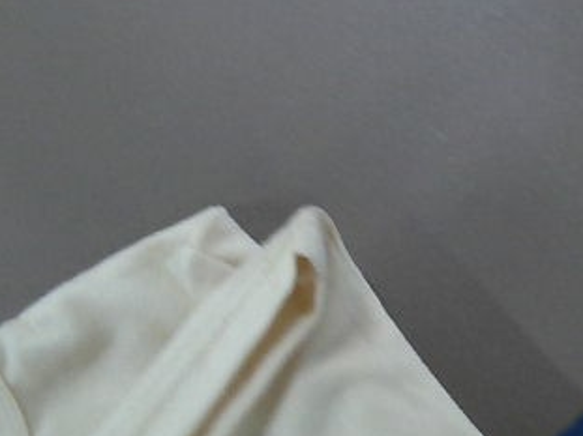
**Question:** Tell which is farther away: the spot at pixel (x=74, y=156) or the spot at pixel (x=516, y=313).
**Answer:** the spot at pixel (x=74, y=156)

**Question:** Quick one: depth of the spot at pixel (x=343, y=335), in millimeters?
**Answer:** around 222 millimeters

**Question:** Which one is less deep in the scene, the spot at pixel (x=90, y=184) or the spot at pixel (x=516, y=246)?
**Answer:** the spot at pixel (x=516, y=246)

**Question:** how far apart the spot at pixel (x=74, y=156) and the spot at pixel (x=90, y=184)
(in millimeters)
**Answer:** around 12 millimeters

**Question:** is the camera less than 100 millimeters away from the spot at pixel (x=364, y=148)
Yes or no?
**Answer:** no

